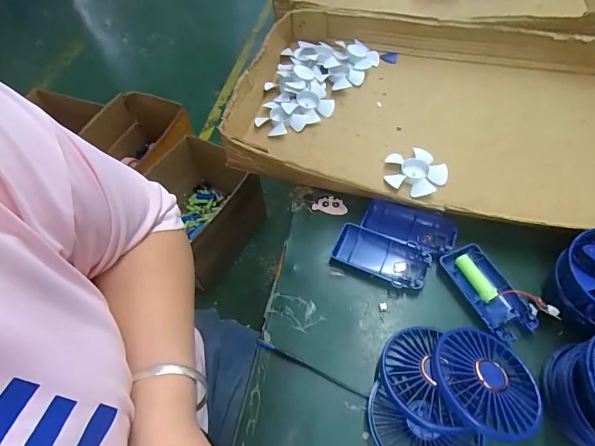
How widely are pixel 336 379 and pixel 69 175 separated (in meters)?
0.261

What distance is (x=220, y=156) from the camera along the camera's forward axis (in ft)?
4.021

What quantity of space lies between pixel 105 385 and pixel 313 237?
0.785 ft

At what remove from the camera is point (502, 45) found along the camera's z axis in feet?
1.804

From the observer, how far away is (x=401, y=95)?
53.8 cm

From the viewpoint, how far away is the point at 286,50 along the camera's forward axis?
585mm

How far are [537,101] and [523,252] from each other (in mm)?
236

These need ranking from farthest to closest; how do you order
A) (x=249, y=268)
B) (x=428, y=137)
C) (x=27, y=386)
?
(x=249, y=268)
(x=428, y=137)
(x=27, y=386)

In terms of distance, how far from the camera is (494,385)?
0.295 m

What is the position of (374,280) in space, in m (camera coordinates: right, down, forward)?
(0.078, 0.058, 0.383)

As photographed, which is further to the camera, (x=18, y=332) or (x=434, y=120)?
(x=434, y=120)

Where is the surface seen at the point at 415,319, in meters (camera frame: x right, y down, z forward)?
(0.111, 0.091, 0.361)

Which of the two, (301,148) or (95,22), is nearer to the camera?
(301,148)

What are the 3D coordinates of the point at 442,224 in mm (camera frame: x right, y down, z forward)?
(155, 2, 405)

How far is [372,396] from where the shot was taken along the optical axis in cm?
31.4

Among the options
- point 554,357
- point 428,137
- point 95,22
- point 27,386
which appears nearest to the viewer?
point 27,386

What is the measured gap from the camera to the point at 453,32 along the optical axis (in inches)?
21.92

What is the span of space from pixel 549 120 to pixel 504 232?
18.1 cm

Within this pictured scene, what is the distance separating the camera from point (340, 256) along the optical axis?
1.314 feet

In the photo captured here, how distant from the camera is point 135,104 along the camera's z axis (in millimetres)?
1294

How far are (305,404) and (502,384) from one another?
158 millimetres

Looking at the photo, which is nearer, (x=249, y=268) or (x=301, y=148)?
(x=301, y=148)

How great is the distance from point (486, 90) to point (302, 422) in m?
0.487
